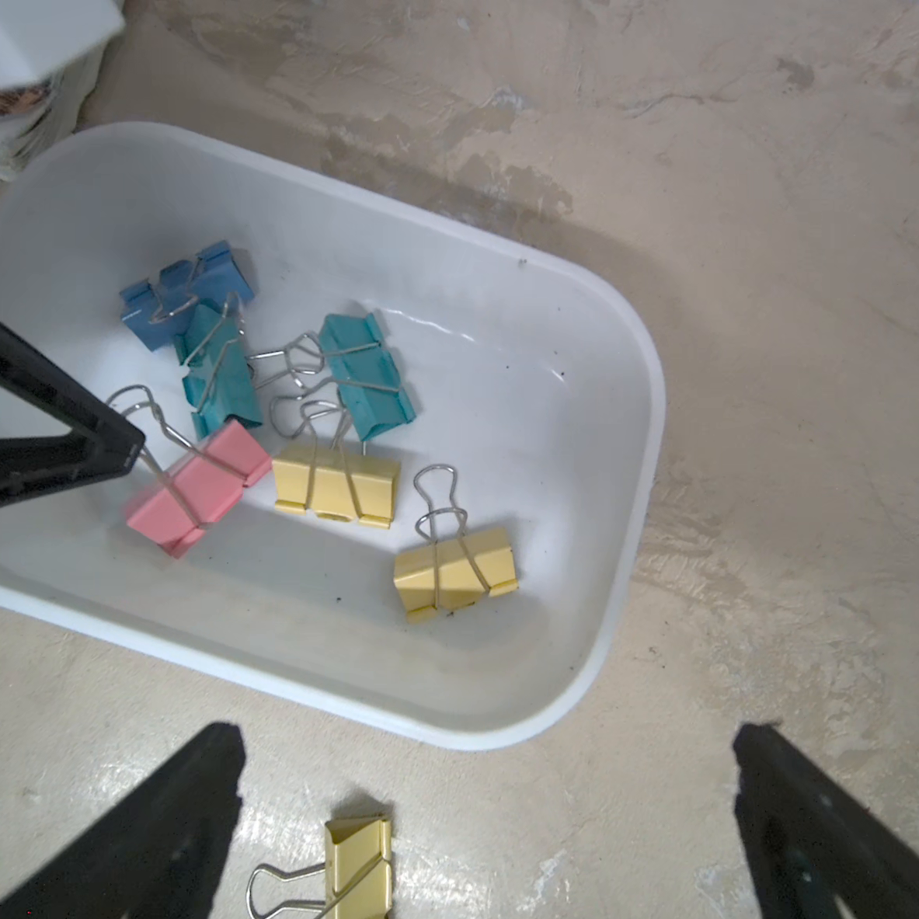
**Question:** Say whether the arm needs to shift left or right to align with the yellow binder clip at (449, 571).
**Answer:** Left

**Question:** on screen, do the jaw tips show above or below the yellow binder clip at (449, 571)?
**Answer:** Below

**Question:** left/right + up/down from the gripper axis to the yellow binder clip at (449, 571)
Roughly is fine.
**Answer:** Left: 1 inch and down: 2 inches

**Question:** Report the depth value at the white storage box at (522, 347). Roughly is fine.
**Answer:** About 10 inches

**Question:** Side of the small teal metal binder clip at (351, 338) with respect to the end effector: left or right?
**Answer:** Left

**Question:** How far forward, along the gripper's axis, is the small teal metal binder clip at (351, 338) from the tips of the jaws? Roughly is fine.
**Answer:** About 7 inches

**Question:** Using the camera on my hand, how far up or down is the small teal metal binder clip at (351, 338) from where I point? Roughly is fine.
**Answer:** 1 inch up

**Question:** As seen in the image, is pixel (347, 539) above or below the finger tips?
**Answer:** Above

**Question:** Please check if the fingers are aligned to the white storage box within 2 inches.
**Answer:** Yes

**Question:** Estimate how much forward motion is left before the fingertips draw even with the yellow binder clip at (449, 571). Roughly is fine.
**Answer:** About 5 inches

